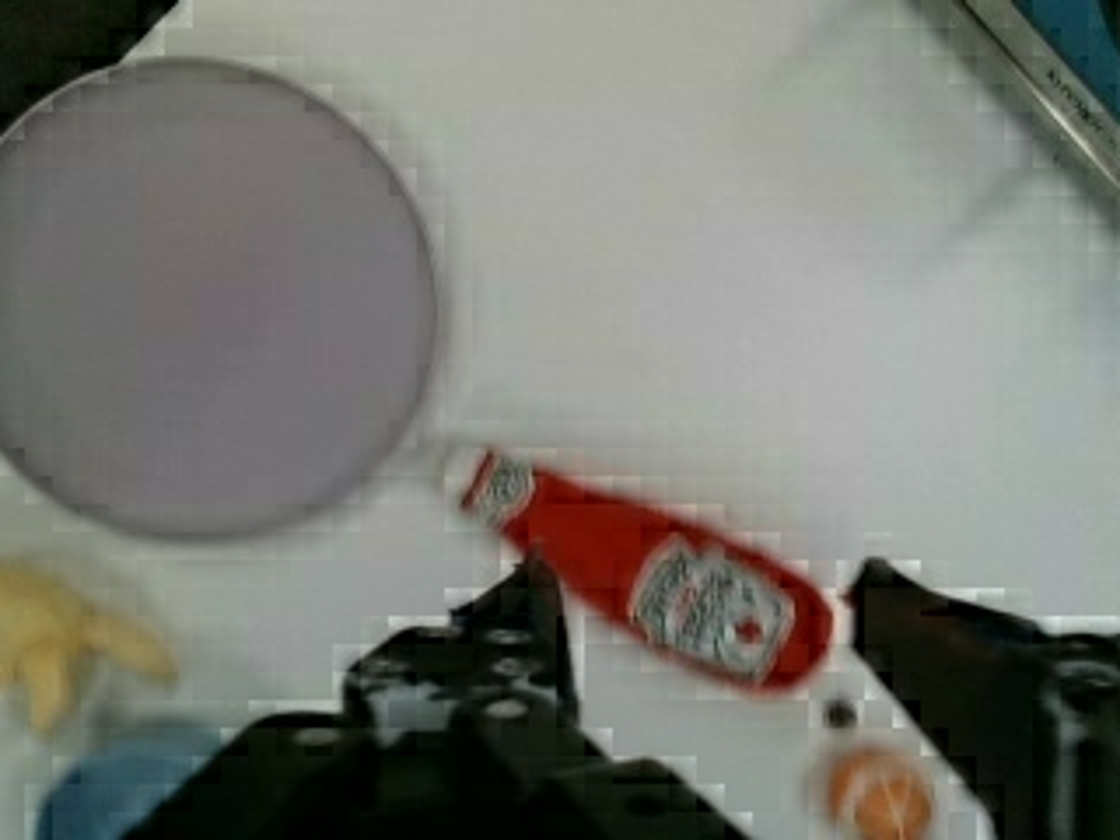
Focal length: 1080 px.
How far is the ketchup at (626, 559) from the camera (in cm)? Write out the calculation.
Physical size ≈ 18.2 cm
Opposite edges: (475, 484), (819, 656)
Size in pixels = √((819 - 475)² + (656 - 484)²) = 385 px
Depth = focal length · physical size / size in pixels = 1080 · 18.2 / 385 = 51.1 cm
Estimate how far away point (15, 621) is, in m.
0.52
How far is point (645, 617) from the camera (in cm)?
51.1
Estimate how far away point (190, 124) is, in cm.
51.3
